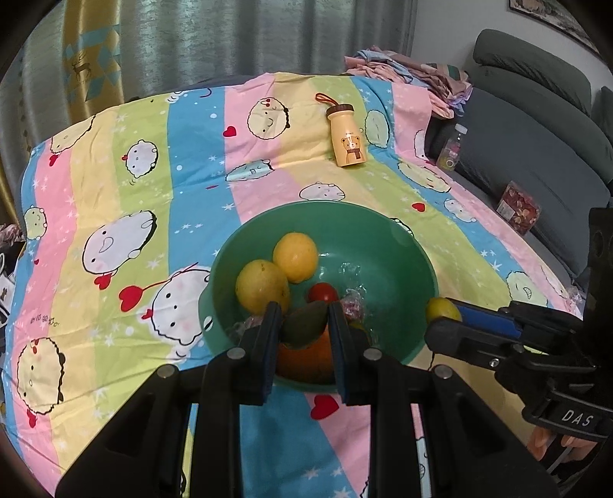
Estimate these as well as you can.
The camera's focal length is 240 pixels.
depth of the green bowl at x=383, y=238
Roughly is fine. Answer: 25 cm
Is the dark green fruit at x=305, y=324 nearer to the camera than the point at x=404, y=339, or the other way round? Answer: The dark green fruit at x=305, y=324
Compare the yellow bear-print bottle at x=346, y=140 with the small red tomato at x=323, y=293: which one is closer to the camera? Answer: The small red tomato
